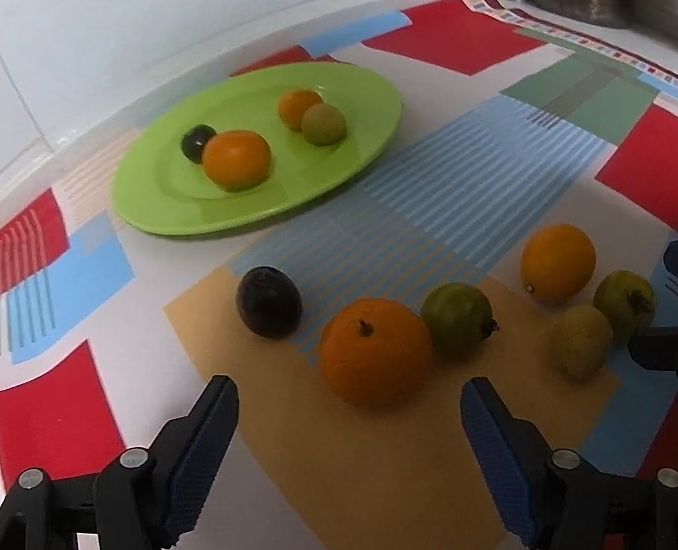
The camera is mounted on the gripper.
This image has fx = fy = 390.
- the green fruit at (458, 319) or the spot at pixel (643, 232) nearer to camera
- The green fruit at (458, 319)
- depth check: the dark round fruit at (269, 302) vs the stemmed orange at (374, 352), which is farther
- The dark round fruit
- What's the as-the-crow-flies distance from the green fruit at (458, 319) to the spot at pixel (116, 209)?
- ~0.217m
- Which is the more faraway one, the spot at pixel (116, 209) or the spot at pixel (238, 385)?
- The spot at pixel (116, 209)
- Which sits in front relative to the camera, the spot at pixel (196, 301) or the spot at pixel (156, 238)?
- The spot at pixel (196, 301)
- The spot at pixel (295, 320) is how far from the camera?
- ~0.161m
